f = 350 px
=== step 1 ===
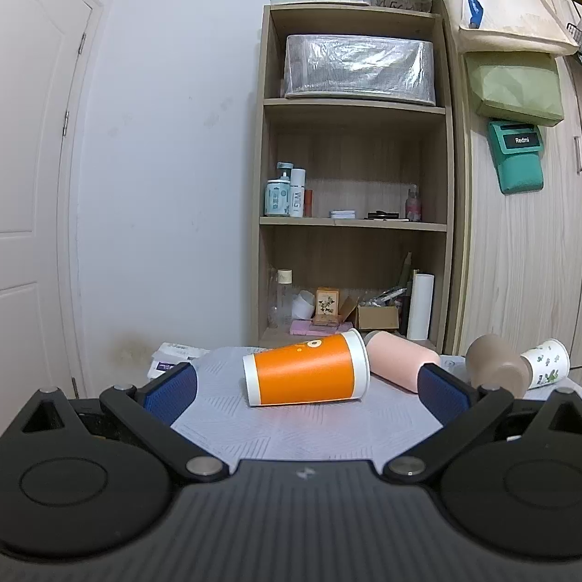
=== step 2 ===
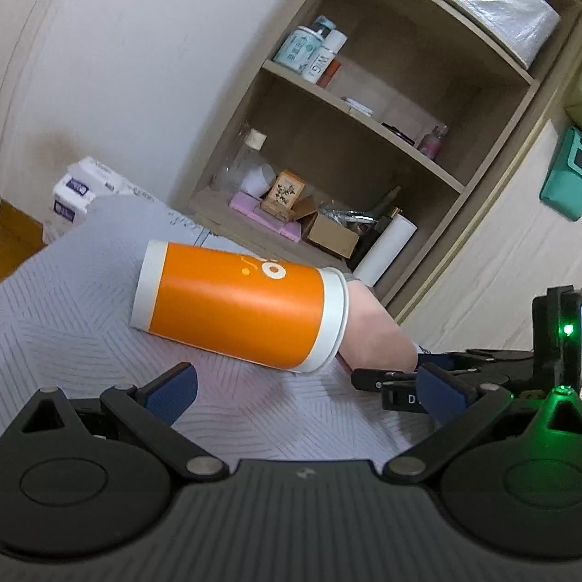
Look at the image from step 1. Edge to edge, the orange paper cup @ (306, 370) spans 70 mm.
